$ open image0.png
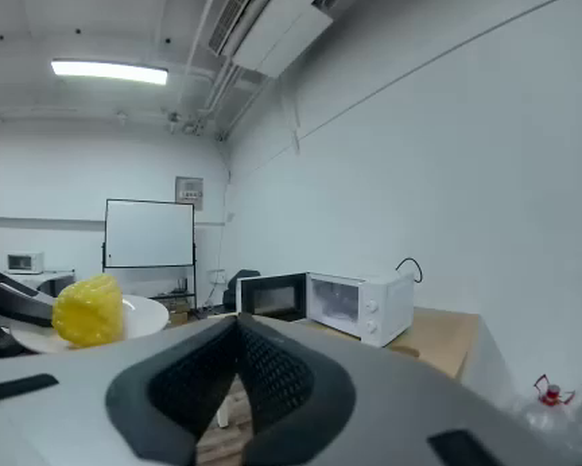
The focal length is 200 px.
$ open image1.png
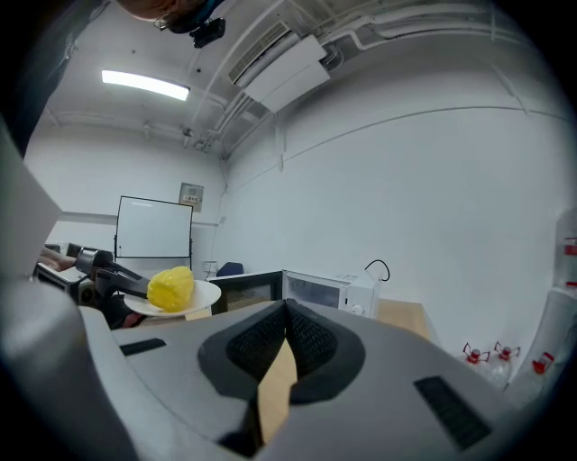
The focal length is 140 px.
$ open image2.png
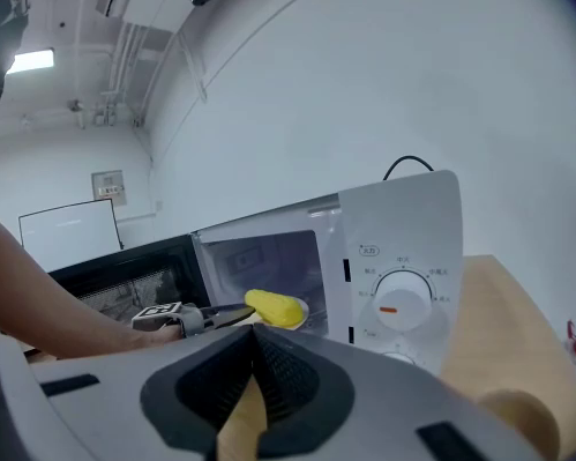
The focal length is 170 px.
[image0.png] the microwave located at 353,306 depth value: 2.7 feet
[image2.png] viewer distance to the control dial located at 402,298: 0.3 feet
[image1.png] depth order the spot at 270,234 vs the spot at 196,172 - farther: the spot at 196,172
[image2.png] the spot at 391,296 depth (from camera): 0.3 feet
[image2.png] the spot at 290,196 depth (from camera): 2.7 feet
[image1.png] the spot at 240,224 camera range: 6.5 feet
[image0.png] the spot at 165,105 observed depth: 6.8 feet
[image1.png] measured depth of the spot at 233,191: 7.4 feet
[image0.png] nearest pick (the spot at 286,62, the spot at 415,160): the spot at 415,160
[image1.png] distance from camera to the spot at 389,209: 2.5 feet
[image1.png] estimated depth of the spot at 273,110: 4.4 feet
